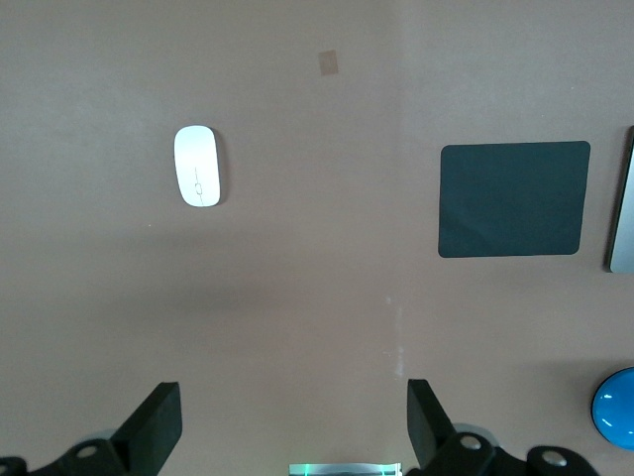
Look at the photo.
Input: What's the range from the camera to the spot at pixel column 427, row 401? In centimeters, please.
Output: 12.9 centimeters
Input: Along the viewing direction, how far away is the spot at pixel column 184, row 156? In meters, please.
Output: 0.539 meters
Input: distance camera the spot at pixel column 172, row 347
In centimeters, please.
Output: 61.8 centimeters
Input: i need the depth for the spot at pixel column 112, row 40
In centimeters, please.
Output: 51.3 centimeters
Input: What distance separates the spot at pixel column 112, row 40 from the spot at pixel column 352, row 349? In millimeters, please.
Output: 562 millimeters
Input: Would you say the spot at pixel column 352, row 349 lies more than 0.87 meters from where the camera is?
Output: No
